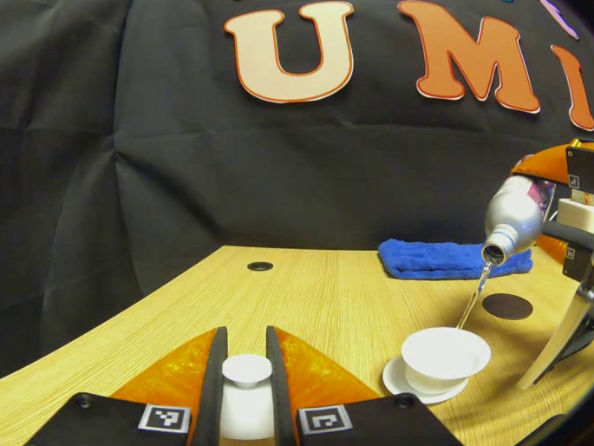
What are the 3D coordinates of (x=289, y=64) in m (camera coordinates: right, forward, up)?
(0.000, 0.559, 0.422)

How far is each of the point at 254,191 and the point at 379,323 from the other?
457mm

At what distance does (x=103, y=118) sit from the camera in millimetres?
534

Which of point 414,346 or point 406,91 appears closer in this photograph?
point 414,346

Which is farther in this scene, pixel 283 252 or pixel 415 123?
pixel 283 252

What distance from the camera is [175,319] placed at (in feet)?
1.166

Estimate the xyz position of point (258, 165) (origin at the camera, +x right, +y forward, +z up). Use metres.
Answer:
(-0.089, 0.649, 0.158)

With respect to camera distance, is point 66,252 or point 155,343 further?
point 66,252

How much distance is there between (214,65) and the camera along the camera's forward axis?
569 millimetres

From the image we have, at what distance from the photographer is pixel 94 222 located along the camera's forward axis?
1.789 feet

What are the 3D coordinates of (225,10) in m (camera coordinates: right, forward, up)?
(-0.149, 0.514, 0.643)

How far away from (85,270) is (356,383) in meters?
0.680

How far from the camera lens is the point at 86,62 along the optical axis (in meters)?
0.422

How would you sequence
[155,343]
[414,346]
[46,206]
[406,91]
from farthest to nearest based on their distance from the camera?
[406,91] → [46,206] → [155,343] → [414,346]

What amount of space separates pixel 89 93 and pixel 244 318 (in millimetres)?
678

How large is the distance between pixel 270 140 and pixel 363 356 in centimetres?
54.1

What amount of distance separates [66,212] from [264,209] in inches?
19.05

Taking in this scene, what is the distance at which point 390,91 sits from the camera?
0.552 metres

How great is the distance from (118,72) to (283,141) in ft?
1.725

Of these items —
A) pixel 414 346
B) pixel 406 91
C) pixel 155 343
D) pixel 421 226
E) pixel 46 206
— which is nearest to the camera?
pixel 414 346

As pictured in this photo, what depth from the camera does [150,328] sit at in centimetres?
32.1

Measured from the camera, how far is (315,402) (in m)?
0.079

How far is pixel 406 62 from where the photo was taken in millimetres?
517
